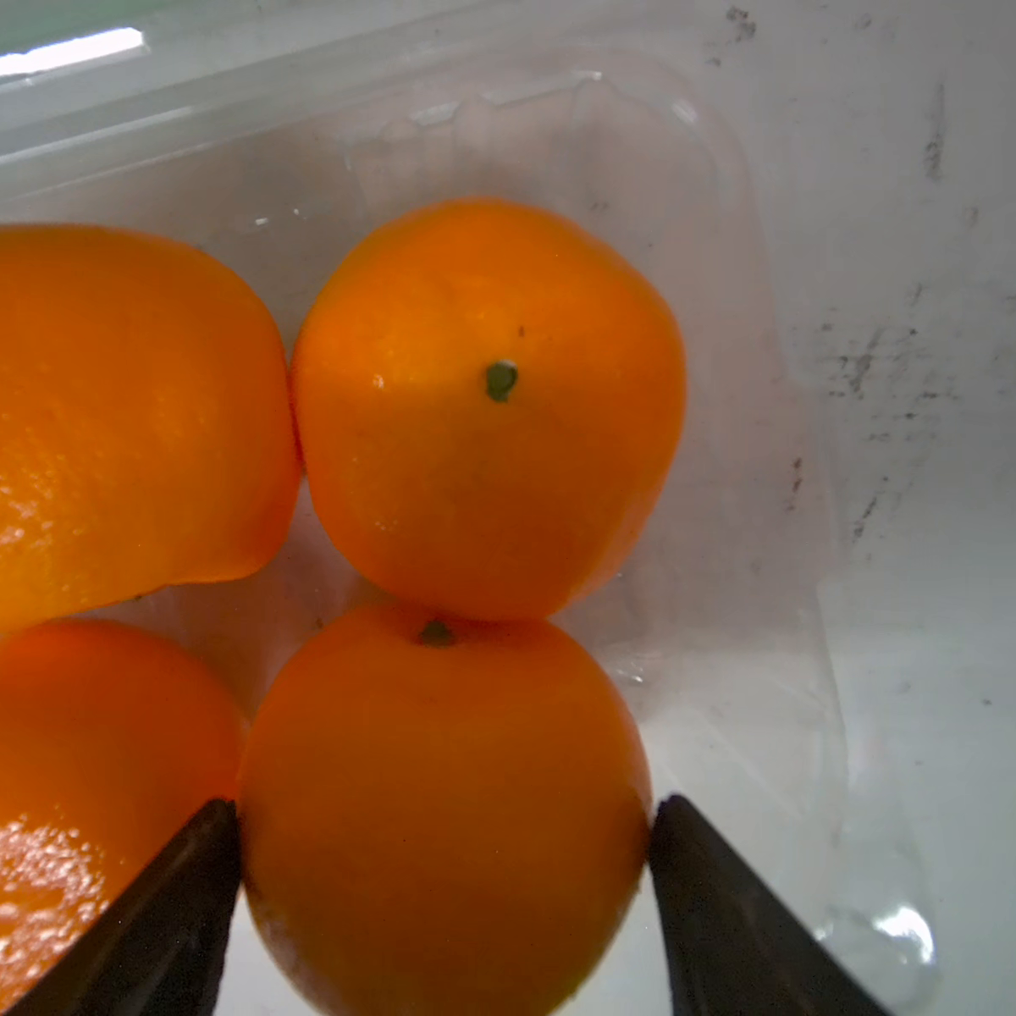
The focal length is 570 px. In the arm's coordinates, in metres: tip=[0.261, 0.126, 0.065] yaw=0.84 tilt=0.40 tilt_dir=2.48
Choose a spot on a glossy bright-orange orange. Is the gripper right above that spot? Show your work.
Glossy bright-orange orange: at (46, 450)
Where the gripper would land: (449, 826)
Offset right in the picture ~ -0.053 m
Offset up in the picture ~ 0.058 m
Picture right, in the arm's axes = (cos(yaw), sin(yaw)) = (cos(0.84), sin(0.84)) = (0.667, 0.745)
Picture up, in the arm's axes = (-sin(yaw), cos(yaw)) = (-0.745, 0.667)
Move = offset right * picture right + offset up * picture up = -0.053 * (0.667, 0.745) + 0.058 * (-0.745, 0.667) = (-0.079, -0.001) m
Goal = tip + move = (0.261, 0.126) + (-0.079, -0.001) = (0.182, 0.125) m
Length of the move = sqrt((-0.079)**2 + (-0.001)**2) = 0.079 m
Lined up (within 0.02 m)? 0.079 >= 0.02, so no
